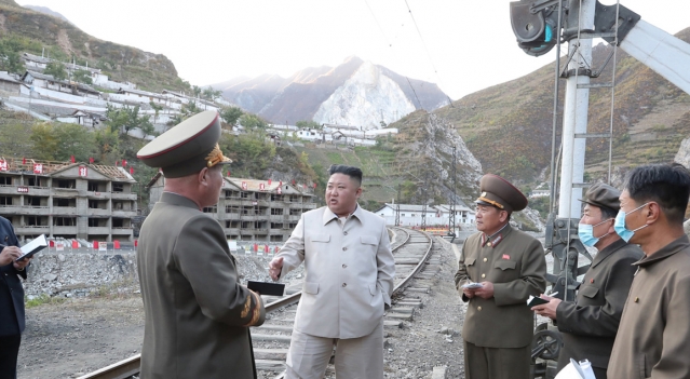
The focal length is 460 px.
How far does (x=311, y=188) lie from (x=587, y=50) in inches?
2064

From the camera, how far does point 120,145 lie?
50.8 meters

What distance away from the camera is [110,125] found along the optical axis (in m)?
53.2

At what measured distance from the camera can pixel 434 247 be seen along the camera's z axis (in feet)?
64.7

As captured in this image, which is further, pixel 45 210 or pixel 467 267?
pixel 45 210

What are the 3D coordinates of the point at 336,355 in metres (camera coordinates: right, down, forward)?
(-0.06, 1.13, 3.12)

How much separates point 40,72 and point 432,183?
64.5 metres

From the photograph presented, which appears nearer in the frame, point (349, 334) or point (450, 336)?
point (349, 334)

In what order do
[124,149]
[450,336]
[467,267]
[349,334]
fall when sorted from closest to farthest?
[349,334], [467,267], [450,336], [124,149]

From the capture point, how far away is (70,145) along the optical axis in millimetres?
42120

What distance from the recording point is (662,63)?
4.37 meters

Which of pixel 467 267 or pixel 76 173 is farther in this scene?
pixel 76 173

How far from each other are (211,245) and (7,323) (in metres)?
2.14

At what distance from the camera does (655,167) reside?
1.79 m

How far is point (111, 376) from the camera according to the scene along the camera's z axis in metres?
4.10

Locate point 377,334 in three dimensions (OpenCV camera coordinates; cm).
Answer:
(22, 100, 318)

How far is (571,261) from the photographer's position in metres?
4.29

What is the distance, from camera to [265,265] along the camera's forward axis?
22.9 metres

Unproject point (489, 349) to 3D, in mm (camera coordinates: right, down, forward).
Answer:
(983, 1087, 3120)

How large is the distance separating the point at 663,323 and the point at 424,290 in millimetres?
7914

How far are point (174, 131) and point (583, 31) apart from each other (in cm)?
404

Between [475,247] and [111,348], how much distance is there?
4887 mm

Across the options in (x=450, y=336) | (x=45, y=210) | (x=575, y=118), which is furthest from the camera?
(x=45, y=210)
